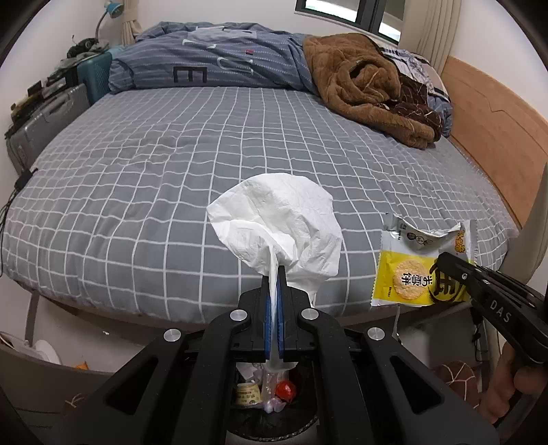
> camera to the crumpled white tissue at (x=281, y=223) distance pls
12.6 cm.
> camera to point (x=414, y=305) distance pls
15.5 cm.
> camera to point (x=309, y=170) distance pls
40.8 cm.
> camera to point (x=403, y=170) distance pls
49.3 cm.
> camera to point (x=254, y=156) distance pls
41.3 cm.
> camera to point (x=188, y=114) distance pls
53.1 cm.
